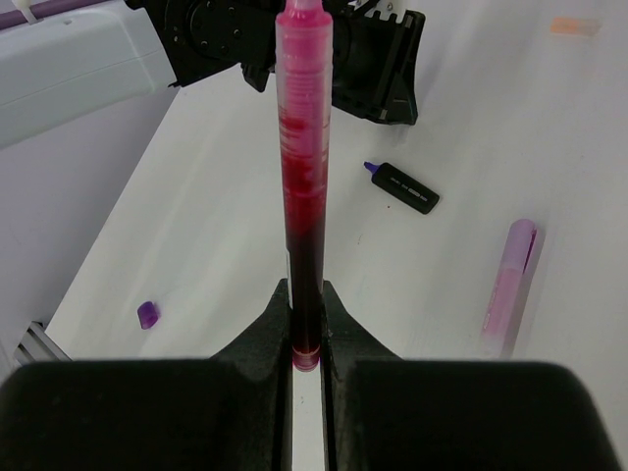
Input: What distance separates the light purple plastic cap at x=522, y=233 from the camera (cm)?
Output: Its depth is about 31.4 cm.
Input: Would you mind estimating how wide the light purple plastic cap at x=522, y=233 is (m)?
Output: Around 0.019 m across.
